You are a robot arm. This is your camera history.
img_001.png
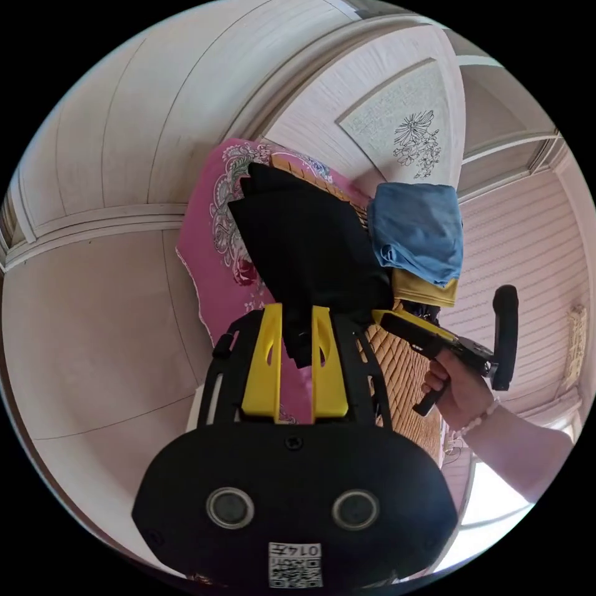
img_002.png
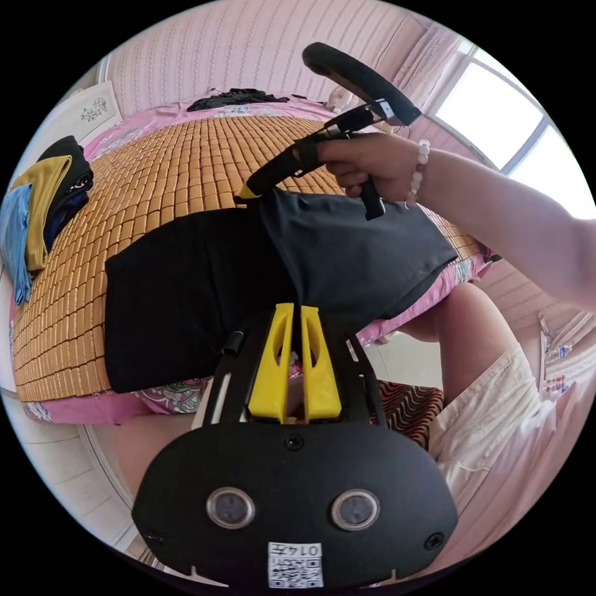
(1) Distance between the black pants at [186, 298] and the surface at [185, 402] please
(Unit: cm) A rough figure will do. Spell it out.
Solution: fourteen centimetres
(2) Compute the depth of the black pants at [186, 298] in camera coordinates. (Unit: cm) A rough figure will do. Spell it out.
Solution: nineteen centimetres
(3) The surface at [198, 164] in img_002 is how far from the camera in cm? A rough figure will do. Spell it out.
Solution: thirty-two centimetres
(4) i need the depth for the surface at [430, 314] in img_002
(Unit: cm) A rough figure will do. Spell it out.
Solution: forty-seven centimetres
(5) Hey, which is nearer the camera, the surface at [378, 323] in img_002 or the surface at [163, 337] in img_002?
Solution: the surface at [163, 337] in img_002
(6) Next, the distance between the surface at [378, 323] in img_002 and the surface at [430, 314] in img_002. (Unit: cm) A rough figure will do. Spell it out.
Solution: thirty-four centimetres
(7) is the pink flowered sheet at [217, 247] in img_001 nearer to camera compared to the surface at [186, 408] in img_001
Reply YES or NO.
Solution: YES
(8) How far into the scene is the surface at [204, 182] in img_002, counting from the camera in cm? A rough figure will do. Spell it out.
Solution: twenty-nine centimetres
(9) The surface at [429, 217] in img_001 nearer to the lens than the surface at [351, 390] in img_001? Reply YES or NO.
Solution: NO
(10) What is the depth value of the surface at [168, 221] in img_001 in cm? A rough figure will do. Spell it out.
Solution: sixty-five centimetres
